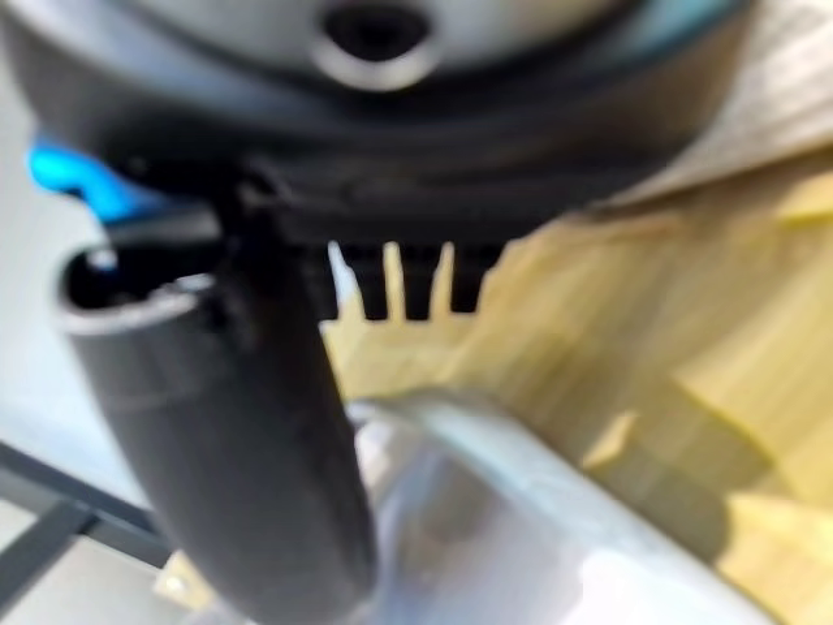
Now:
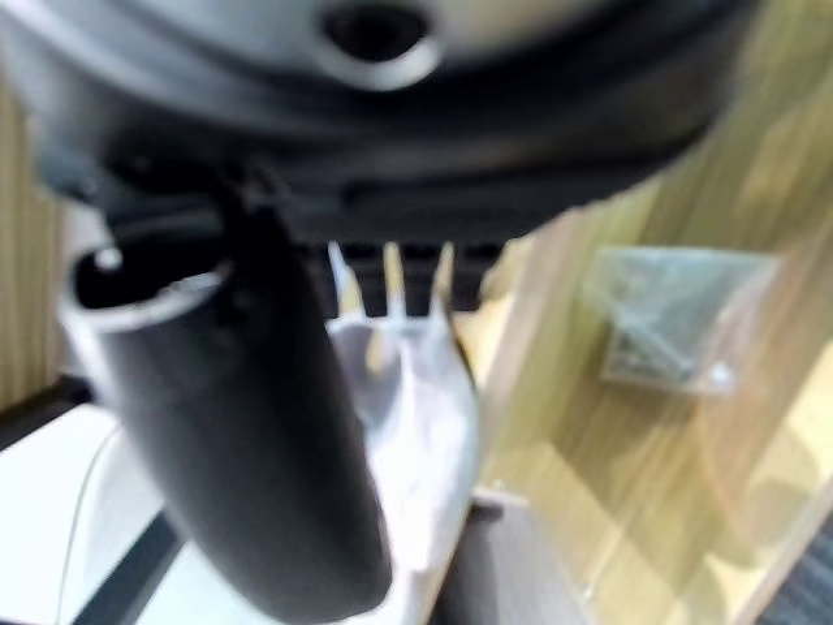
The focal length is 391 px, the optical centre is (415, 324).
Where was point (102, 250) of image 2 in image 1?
on the gripper
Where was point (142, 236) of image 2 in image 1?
on the gripper
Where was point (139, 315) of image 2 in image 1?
on the gripper
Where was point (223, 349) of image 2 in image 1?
on the gripper
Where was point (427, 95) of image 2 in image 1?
on the gripper
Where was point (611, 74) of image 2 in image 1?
on the gripper
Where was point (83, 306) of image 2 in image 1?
on the gripper
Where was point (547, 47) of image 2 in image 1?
on the gripper
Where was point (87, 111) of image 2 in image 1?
on the gripper
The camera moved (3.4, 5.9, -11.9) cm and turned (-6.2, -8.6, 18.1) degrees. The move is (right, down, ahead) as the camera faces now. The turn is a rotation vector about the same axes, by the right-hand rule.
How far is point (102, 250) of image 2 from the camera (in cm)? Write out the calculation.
Match in image 1: it moves with the camera, so can't triangulate
Depth ≈ 6.2 cm
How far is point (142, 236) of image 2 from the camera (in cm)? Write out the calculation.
Match in image 1: it moves with the camera, so can't triangulate
Depth ≈ 5.6 cm
